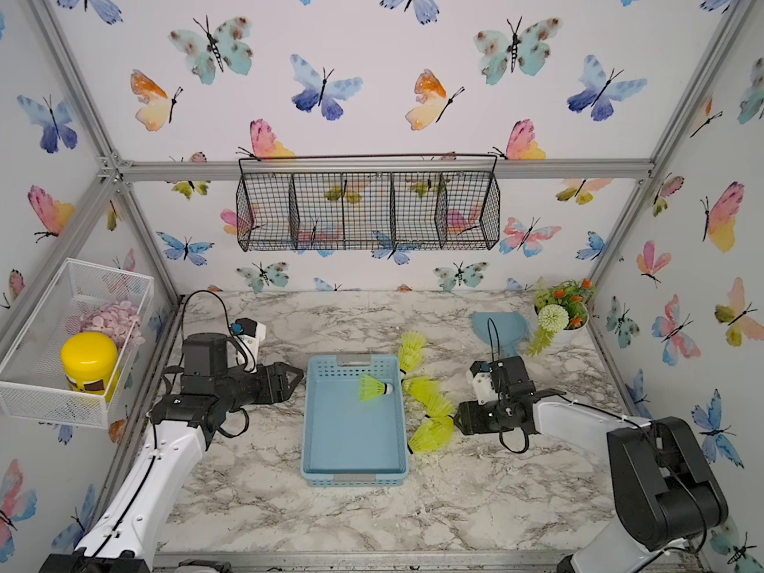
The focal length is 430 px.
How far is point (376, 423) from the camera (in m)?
0.978
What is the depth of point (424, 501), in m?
0.875
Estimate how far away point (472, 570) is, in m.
0.816
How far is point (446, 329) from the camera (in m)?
1.167
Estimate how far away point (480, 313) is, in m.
1.204
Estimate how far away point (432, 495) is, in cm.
88.3
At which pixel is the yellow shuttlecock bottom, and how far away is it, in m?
(369, 386), 0.997 m
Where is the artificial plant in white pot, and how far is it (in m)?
(562, 310), 0.988 m
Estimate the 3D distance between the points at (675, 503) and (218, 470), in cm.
78.9
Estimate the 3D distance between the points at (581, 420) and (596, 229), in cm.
70.7
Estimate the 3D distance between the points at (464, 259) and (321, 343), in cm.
45.2
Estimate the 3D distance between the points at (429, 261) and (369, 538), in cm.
71.3
